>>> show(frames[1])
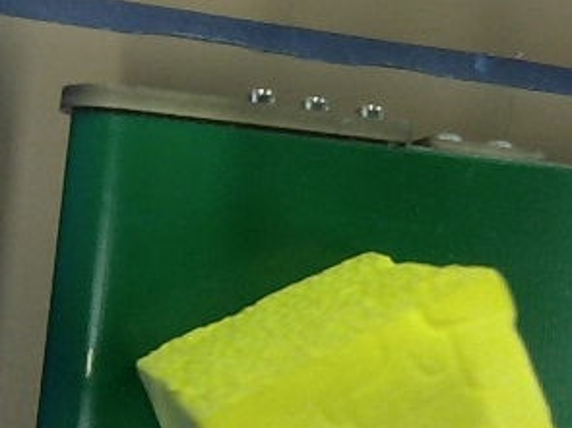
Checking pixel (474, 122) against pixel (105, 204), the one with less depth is pixel (105, 204).
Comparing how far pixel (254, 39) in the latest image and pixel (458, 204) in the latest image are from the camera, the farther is pixel (254, 39) in the latest image.
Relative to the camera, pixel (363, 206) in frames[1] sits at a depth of 21.4 centimeters.
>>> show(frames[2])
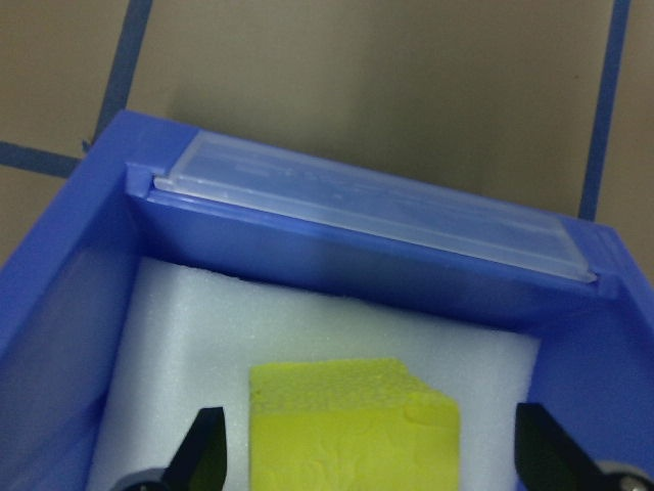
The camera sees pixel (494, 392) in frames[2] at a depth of 20.8 centimeters.
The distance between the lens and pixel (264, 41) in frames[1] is 28.1 centimeters.
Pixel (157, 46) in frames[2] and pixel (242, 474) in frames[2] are 19.2 centimeters apart.
